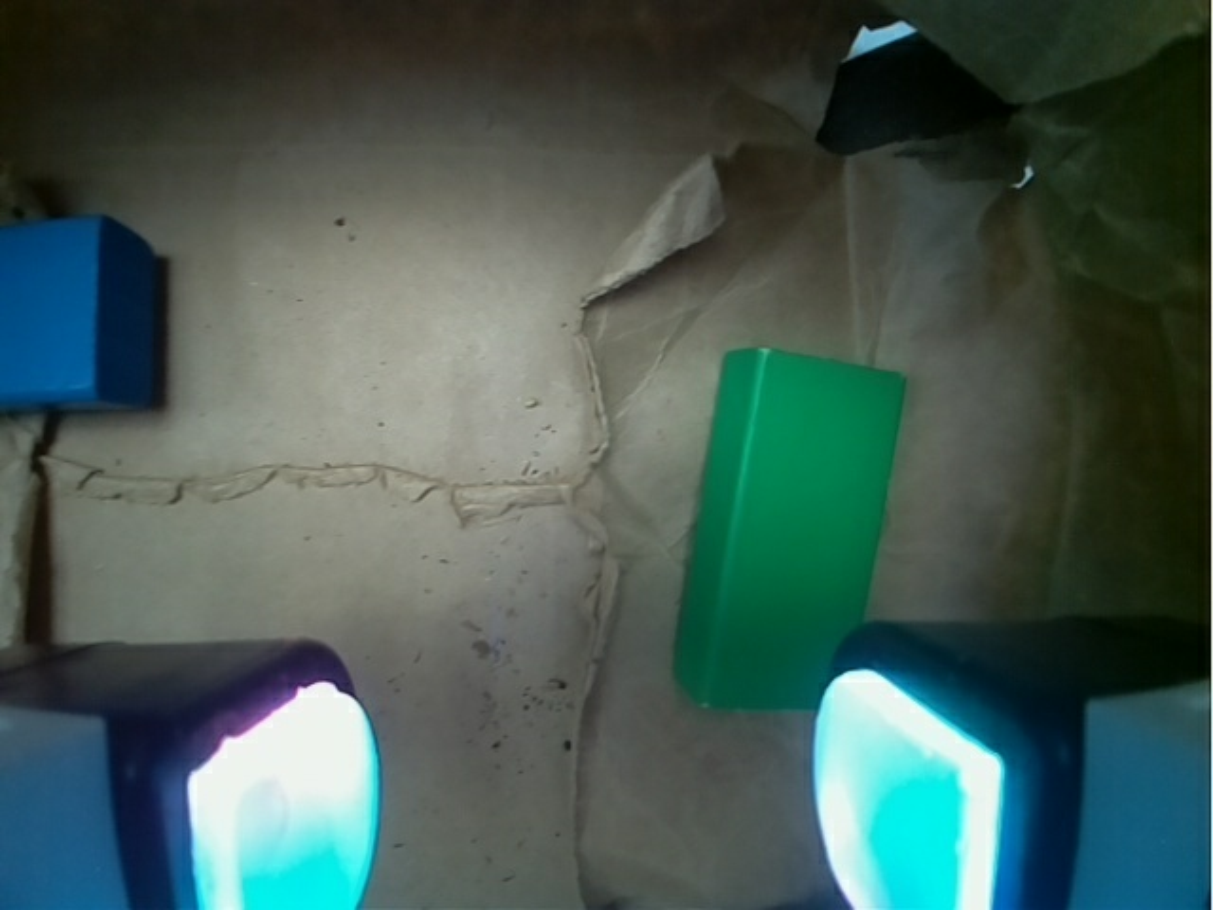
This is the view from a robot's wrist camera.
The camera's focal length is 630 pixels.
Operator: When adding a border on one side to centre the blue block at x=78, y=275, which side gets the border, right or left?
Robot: Left
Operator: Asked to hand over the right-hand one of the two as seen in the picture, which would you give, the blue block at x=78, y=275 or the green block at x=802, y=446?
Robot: The green block
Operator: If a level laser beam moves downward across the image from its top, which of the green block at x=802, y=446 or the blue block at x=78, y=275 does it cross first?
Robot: The blue block
